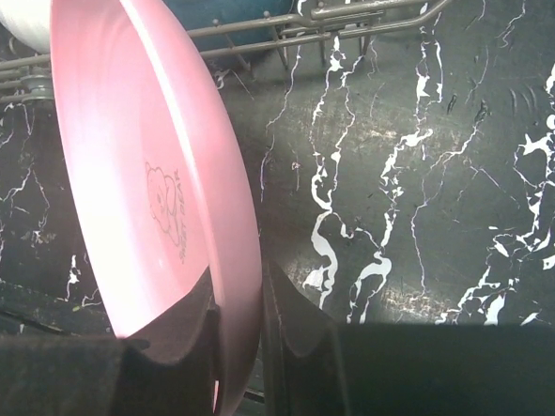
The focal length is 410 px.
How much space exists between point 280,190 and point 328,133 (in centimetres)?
5.7

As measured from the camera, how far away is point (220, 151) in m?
0.098

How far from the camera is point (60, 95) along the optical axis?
0.689ft

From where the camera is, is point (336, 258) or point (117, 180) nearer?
point (117, 180)

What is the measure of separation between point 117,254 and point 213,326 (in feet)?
0.543

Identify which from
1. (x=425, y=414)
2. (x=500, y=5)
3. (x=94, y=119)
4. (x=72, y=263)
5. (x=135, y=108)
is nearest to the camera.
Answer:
(x=425, y=414)

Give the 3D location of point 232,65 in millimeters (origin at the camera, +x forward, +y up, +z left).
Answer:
(326, 114, 37)

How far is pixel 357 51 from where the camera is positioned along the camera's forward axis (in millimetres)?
313

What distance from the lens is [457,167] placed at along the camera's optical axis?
30.7 centimetres

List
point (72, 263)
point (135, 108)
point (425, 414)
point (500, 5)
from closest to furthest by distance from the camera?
point (425, 414)
point (135, 108)
point (500, 5)
point (72, 263)

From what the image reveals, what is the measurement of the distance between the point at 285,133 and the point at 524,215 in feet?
0.602

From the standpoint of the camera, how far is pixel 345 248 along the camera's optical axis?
322 mm

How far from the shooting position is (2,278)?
0.369m

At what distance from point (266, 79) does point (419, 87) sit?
0.377 ft

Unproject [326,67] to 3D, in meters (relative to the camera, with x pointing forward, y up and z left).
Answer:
(0.316, 0.108, -0.037)

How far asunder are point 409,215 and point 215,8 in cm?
20.0

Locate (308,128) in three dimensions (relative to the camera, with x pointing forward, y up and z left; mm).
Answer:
(321, 62, -24)

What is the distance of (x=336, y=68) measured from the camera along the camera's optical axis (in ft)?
1.035

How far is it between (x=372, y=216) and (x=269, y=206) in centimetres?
8.0

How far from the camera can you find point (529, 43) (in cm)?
29.6

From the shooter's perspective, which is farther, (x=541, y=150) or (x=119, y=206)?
(x=541, y=150)

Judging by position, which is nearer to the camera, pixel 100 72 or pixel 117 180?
pixel 100 72

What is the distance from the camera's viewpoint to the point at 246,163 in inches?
12.95
